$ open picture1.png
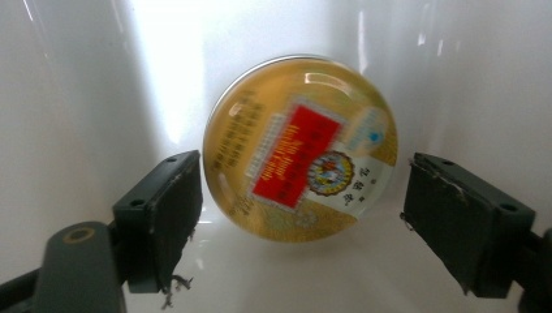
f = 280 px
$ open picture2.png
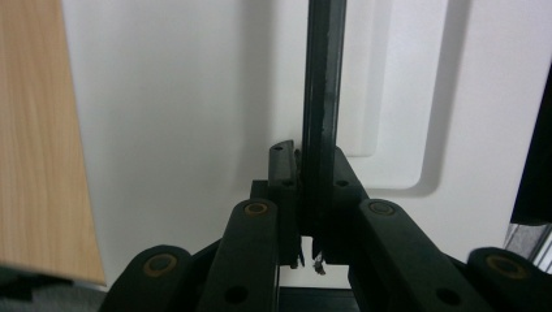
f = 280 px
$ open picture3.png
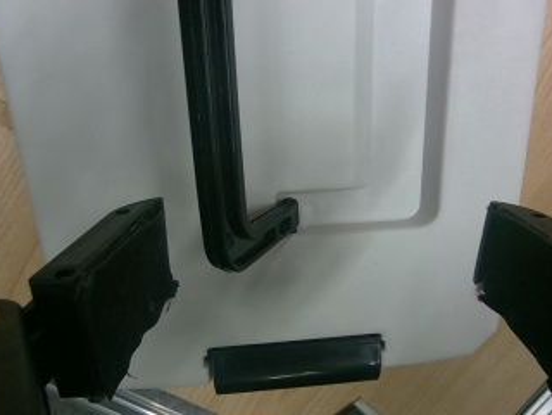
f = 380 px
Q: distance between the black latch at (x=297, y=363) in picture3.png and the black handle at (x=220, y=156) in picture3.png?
Roughly 3.9 inches in a straight line.
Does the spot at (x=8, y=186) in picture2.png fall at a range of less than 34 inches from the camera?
yes
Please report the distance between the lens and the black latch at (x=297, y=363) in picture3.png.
6.0 inches from the camera.
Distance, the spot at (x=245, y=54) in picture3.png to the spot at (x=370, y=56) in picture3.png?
Just about 1.7 inches.
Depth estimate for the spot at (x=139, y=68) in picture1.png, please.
Its depth is about 4.5 inches.
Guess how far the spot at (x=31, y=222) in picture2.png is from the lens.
The camera is 14.5 inches from the spot at (x=31, y=222) in picture2.png.
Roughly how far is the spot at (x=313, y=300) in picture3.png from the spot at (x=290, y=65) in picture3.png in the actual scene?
roughly 3.5 inches
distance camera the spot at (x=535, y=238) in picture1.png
The camera is 2.6 inches from the spot at (x=535, y=238) in picture1.png.
